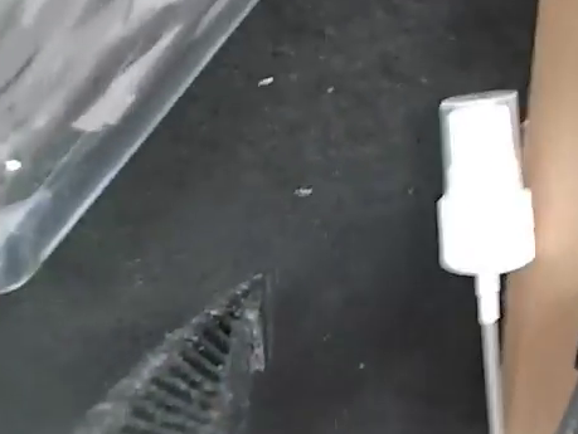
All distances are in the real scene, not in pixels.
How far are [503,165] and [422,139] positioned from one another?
0.022 meters

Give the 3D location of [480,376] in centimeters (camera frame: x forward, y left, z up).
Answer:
(17.2, -5.9, -4.9)

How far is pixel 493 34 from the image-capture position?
0.143 metres

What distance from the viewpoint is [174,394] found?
97 mm

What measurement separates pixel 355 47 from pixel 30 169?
0.081 metres

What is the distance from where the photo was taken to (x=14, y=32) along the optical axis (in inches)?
5.03

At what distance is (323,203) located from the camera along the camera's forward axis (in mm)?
149

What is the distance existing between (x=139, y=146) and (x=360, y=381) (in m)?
0.090

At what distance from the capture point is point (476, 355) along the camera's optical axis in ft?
0.555

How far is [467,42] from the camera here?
0.142m

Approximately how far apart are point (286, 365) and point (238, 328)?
5.5 cm

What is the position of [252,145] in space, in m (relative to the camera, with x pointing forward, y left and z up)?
(0.142, 0.009, 0.018)

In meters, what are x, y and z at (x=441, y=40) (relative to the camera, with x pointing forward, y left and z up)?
(0.141, -0.038, 0.044)

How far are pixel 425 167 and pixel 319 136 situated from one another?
0.099 ft

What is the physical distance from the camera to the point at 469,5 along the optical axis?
14.0 centimetres

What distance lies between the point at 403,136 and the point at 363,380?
72 mm

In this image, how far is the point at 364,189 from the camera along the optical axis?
0.150 m

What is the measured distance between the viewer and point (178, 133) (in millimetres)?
139
